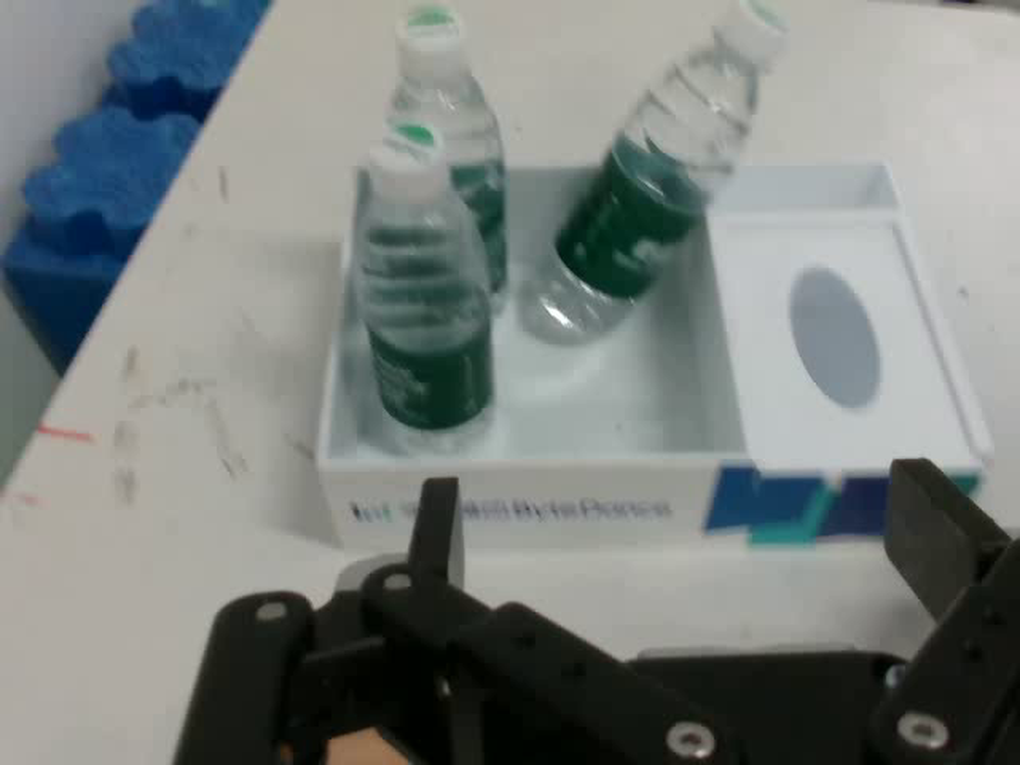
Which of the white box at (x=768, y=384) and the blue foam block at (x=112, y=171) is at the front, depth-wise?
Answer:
The white box
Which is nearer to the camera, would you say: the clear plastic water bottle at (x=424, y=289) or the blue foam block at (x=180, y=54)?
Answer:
The clear plastic water bottle
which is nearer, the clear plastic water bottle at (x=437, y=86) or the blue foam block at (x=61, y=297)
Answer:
The clear plastic water bottle
